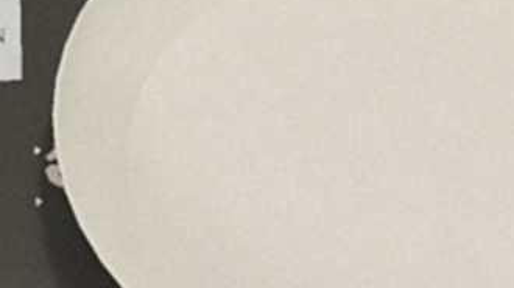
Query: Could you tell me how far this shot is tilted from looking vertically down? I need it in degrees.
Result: 37°
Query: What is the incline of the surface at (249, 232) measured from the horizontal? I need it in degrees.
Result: 0°
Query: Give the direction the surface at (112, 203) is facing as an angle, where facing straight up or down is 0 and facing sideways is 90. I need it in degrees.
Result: 43°
